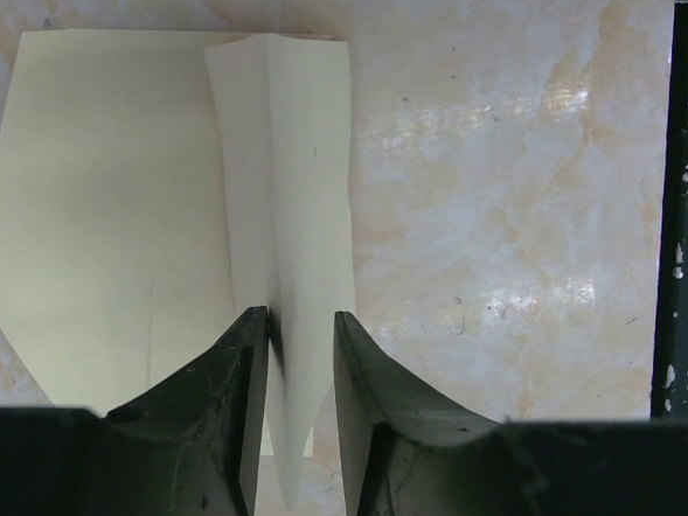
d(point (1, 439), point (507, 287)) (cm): 24.2
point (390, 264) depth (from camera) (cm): 24.4
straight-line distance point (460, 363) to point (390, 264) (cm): 6.7
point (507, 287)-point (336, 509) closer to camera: point (507, 287)
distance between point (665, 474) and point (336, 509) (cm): 30.3
